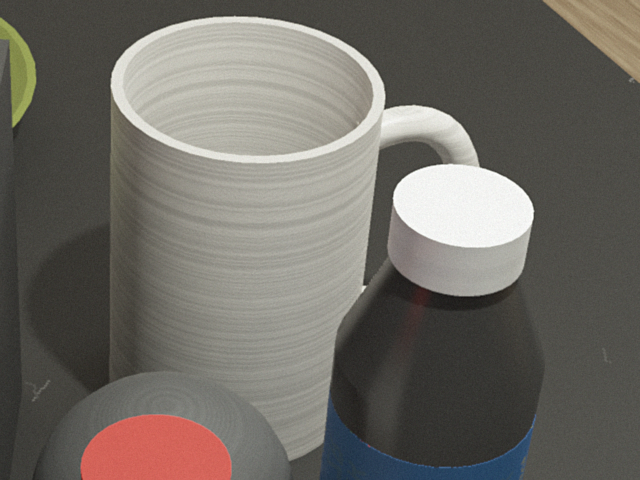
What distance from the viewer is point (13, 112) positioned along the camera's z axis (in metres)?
0.580

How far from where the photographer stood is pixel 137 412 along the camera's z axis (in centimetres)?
40.2

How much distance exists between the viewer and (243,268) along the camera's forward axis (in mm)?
437

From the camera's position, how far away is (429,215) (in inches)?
14.03

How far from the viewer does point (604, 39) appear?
2166mm

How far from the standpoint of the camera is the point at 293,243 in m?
0.436

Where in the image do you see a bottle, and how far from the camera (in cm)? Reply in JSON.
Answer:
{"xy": [440, 340], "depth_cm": 36.1}

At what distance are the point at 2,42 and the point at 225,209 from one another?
71mm

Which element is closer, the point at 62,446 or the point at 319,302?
the point at 62,446

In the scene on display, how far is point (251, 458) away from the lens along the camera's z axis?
0.403 m

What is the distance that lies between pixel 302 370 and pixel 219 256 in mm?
49

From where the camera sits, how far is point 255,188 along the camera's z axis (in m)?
0.422

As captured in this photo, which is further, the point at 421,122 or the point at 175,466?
the point at 421,122

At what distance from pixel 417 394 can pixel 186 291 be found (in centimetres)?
10.0

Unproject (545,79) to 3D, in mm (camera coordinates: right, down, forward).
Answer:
(89, -64, 668)

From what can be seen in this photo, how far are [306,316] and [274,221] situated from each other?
0.036 metres

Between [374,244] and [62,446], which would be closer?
[62,446]

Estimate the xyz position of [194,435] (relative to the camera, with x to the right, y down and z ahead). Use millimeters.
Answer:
(-26, 40, 346)
